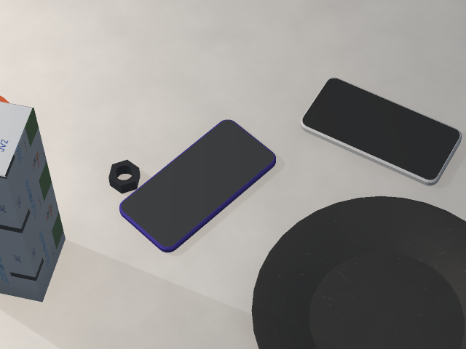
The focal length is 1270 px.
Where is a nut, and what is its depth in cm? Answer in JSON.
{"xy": [124, 169], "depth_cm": 117.6}
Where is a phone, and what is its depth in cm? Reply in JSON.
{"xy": [381, 131], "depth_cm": 119.4}
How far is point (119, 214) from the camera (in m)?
1.156
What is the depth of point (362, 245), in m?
1.127
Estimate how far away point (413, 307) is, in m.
1.094
